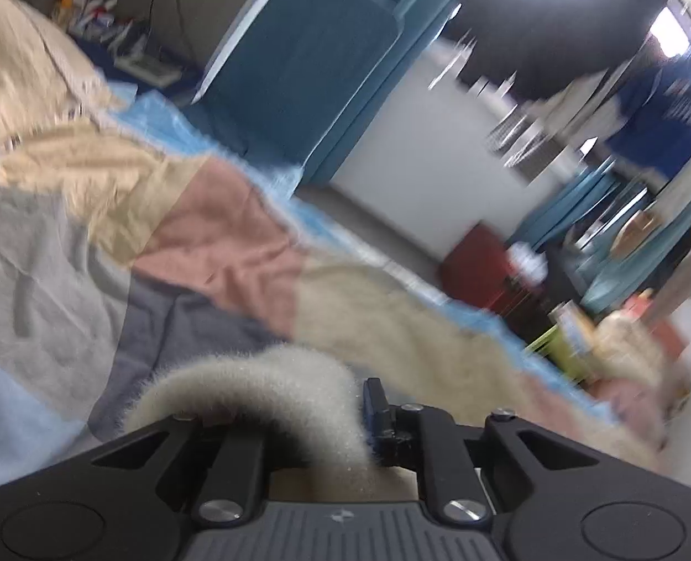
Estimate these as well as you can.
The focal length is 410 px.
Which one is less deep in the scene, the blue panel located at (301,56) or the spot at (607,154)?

The blue panel located at (301,56).

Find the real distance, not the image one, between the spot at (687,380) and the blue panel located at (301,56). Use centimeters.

228.0 centimeters.

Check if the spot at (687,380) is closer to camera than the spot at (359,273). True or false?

False.

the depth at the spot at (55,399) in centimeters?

20.1 centimeters.

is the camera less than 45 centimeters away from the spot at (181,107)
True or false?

False.

